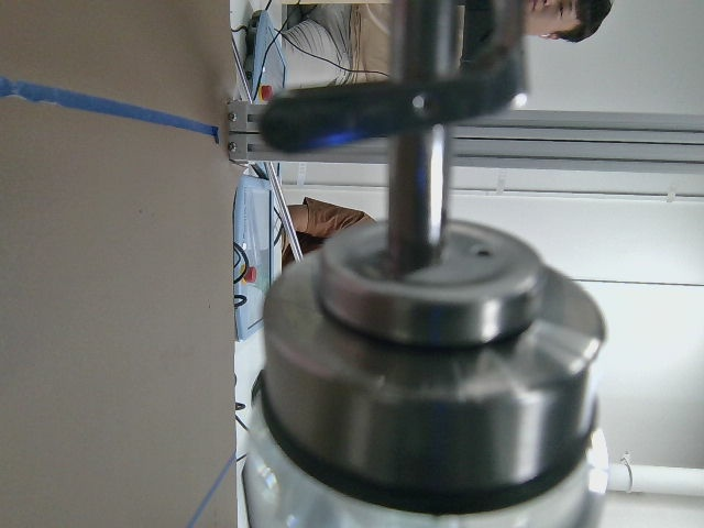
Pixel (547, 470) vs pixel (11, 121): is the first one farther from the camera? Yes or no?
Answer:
no
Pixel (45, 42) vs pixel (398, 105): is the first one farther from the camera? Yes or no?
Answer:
yes
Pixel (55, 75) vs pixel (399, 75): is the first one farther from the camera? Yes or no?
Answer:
yes
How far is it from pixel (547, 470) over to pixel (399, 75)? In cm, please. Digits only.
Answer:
13.1
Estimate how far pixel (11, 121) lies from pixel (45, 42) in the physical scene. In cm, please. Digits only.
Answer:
5.5
